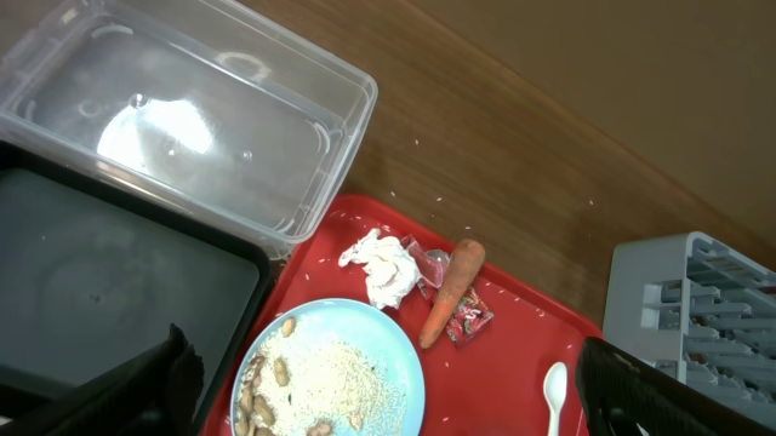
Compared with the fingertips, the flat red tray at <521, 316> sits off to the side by 6.4 in right.
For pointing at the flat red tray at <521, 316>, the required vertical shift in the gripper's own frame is down.
